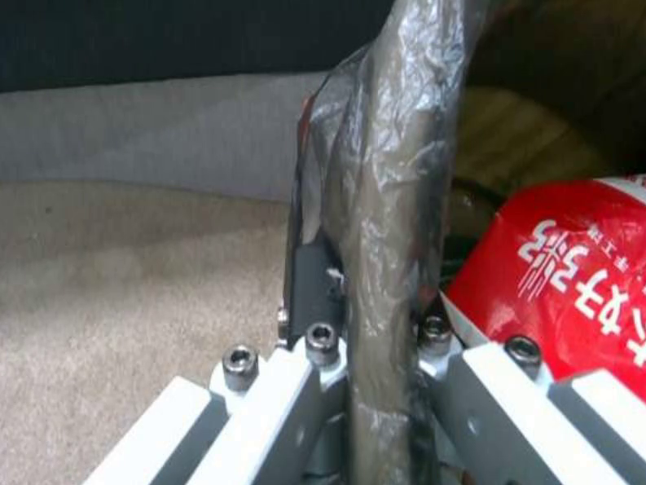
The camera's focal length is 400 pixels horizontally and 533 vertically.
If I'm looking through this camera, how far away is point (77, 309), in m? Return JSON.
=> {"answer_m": 0.430}
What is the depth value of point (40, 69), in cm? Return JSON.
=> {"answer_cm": 39.5}
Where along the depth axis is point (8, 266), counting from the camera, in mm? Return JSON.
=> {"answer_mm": 459}
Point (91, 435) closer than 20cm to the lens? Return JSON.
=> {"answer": false}
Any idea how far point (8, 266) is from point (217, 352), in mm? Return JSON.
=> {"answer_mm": 286}
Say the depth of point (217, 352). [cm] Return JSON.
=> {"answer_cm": 41.2}
